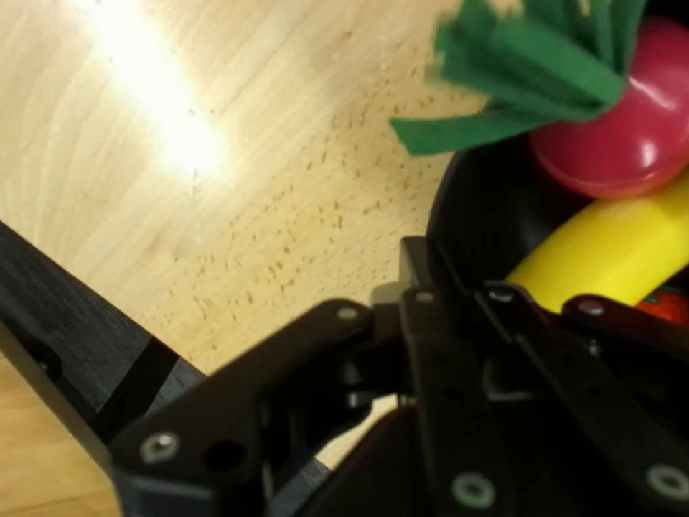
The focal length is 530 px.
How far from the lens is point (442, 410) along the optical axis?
8.1cm

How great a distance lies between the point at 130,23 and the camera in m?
0.20

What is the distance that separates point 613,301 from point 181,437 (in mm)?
100

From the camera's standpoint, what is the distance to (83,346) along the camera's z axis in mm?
1460

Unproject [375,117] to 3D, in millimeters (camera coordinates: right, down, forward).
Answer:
(12, -56, 209)

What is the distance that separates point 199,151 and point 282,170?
0.04 meters

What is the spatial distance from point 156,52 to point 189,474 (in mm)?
180

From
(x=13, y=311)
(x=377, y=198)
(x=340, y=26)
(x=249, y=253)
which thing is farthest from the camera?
(x=13, y=311)

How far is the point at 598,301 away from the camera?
123 millimetres

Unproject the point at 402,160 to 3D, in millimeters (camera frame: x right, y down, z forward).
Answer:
(24, -40, 216)

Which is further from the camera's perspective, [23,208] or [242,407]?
[23,208]

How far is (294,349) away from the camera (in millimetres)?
107

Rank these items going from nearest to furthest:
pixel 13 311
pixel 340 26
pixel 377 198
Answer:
pixel 340 26 → pixel 377 198 → pixel 13 311

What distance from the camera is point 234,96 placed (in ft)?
0.70

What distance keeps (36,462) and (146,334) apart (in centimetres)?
85.2

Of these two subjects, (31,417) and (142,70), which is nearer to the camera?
(142,70)

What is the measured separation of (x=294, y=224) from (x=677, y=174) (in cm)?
14.7

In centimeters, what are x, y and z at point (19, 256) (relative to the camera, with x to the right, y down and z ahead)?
(-81.4, -0.4, 134.3)

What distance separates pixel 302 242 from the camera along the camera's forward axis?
0.24 metres

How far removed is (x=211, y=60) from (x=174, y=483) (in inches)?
6.81

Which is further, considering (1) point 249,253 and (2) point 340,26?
(1) point 249,253

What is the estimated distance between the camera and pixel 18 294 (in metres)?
1.40

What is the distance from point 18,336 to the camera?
1.47 metres
